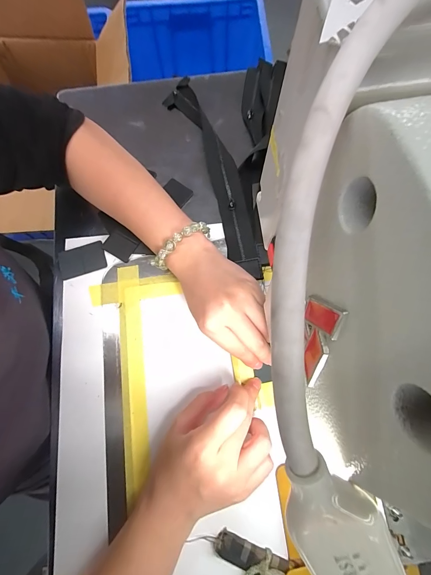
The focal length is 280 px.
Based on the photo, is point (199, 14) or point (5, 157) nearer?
point (5, 157)

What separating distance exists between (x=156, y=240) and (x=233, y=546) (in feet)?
0.945

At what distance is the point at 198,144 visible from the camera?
0.362 meters

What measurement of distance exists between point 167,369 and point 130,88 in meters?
0.381

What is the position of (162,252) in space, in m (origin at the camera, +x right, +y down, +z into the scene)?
(-0.052, -0.035, 0.274)

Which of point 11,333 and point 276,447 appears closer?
point 11,333

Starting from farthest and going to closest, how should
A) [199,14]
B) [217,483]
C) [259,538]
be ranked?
[199,14] → [259,538] → [217,483]

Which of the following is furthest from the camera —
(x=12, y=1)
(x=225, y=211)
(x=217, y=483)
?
(x=12, y=1)

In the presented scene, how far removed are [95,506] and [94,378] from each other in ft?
0.373

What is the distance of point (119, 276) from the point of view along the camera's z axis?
0.318m

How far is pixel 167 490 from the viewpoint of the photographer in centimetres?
22.5

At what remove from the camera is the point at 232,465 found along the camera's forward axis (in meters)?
0.216

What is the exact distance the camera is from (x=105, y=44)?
671mm

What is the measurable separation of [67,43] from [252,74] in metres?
0.555

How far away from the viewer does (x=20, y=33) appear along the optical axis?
629 millimetres

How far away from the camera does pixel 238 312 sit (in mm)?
239

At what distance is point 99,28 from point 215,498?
3.316 feet

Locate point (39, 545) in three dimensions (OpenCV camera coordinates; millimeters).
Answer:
(-502, 734, 796)

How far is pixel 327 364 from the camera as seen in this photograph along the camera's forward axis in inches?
3.63

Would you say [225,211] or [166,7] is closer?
[225,211]

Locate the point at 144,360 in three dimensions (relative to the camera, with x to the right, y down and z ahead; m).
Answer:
(-0.075, 0.077, 0.297)

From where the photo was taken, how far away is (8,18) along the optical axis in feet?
1.985

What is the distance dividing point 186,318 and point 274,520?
210mm
